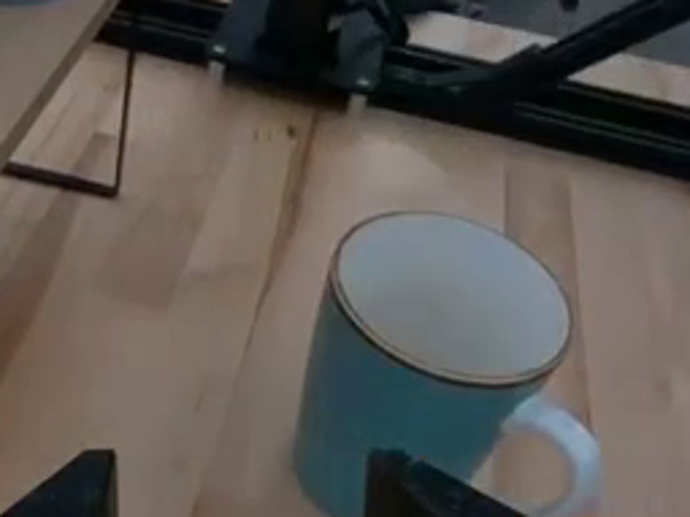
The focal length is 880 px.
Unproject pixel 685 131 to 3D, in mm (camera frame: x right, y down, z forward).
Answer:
(248, -92, 724)

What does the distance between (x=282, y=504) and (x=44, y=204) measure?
247 millimetres

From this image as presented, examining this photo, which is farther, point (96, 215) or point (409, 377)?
point (96, 215)

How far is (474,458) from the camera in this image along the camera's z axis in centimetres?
36.0

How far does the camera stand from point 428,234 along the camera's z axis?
0.374m

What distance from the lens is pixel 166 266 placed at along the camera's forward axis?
503mm

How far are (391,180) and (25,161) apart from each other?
9.68 inches

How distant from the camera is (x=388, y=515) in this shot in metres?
0.097

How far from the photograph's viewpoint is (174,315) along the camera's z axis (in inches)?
18.72

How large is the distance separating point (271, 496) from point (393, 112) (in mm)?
368

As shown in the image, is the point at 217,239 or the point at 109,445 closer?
the point at 109,445

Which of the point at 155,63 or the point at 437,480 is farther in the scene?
the point at 155,63

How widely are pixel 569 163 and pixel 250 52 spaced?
0.811 feet

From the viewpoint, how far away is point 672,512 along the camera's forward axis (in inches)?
17.93

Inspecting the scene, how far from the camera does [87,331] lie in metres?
0.449

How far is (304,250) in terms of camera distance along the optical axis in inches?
21.38

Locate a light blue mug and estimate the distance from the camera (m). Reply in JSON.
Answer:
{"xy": [437, 377], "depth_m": 0.328}

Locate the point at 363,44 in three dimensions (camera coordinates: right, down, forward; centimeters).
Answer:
(1.0, -16.1, 69.7)
